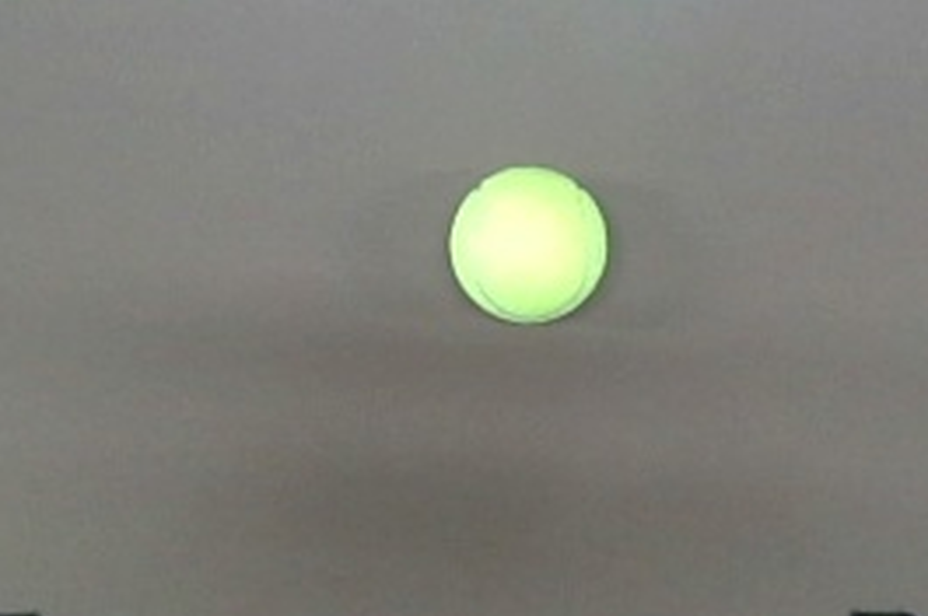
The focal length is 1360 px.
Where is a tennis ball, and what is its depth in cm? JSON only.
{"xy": [530, 246], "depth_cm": 55.7}
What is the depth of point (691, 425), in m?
0.616
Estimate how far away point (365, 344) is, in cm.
61.6
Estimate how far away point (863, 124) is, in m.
0.604
